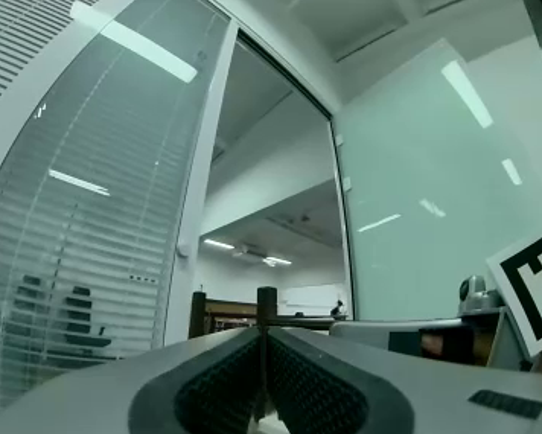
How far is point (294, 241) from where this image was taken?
447.9cm

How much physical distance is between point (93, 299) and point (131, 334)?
0.333 feet

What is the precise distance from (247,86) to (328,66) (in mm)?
1186

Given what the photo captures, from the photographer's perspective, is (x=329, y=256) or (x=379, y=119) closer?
(x=379, y=119)

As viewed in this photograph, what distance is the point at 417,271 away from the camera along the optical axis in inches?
36.23

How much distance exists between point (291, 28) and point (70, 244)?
7.368 feet

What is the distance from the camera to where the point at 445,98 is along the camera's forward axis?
995 mm

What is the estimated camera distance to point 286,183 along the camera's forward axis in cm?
256.2

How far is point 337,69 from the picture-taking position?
7.892 feet

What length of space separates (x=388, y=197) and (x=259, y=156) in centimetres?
221.6

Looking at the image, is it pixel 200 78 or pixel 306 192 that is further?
pixel 306 192

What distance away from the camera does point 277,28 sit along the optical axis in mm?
1402

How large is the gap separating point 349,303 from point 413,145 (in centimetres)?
88.7

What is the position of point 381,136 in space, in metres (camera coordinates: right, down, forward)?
(0.644, -0.470, 1.235)

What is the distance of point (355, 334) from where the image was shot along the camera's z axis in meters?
0.152

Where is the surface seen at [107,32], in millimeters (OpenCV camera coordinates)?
(-465, -535, 466)

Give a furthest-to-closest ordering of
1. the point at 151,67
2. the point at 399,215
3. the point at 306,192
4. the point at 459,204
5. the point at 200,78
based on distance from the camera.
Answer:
1. the point at 306,192
2. the point at 399,215
3. the point at 459,204
4. the point at 200,78
5. the point at 151,67

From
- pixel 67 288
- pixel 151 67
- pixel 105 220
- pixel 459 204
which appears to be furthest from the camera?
pixel 459 204

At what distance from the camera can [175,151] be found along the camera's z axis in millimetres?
567

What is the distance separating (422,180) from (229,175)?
2837 mm

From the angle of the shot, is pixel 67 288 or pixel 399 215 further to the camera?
pixel 399 215

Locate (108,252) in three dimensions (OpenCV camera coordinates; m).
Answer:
(-0.322, 0.070, 0.396)

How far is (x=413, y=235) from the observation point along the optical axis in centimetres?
97.9
